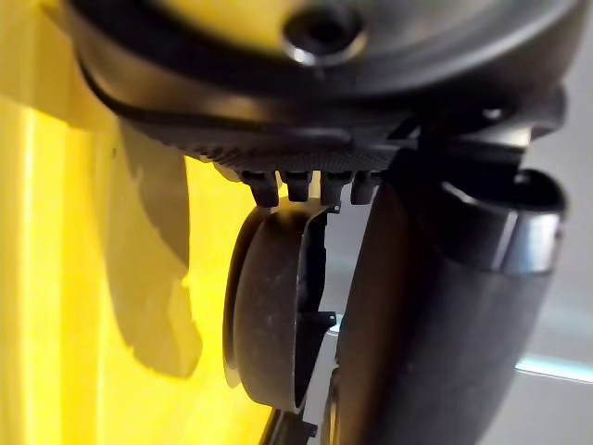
Q: How far does point column 241, row 44 lie from the point of view of this shot?
(a) 4.5 centimetres (b) 7.0 centimetres (c) 16.7 centimetres (d) 10.8 centimetres
A: a
Q: Point column 251, row 345 closer than point column 182, row 327?
(a) Yes (b) No
A: b
Q: Is the camera closer to point column 69, row 310 than to point column 249, row 97?
(a) No (b) Yes
A: a
Q: Estimate how far from the lens point column 72, row 81 is.
(a) 2.8 centimetres (b) 4.2 centimetres (c) 6.4 centimetres
A: c
Q: please estimate depth for point column 334, row 375
(a) 18.5 centimetres (b) 12.7 centimetres (c) 8.7 centimetres (d) 5.9 centimetres
A: c
Q: how far is point column 334, row 375 from point column 241, row 44 in real life
(a) 4.9 centimetres (b) 15.5 centimetres (c) 2.8 centimetres (d) 8.7 centimetres
A: d
